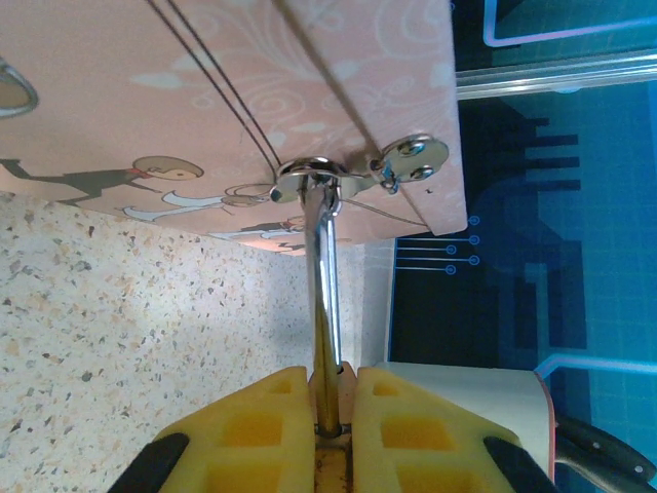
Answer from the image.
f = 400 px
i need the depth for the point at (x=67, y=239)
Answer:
124 millimeters.
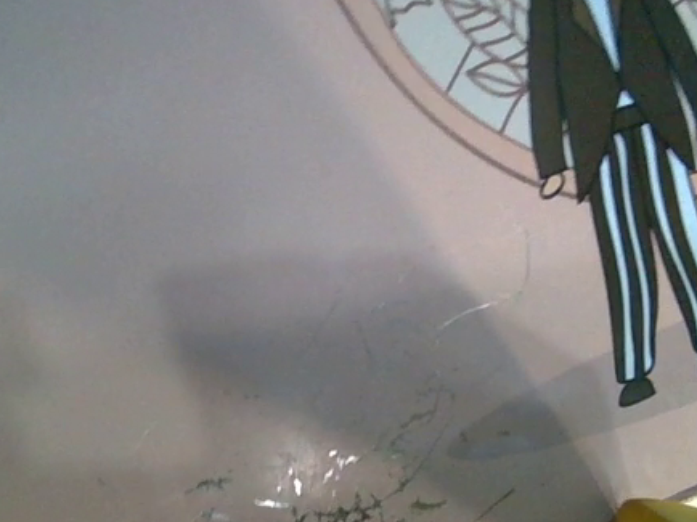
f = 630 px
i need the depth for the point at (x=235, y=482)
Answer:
74 millimeters.
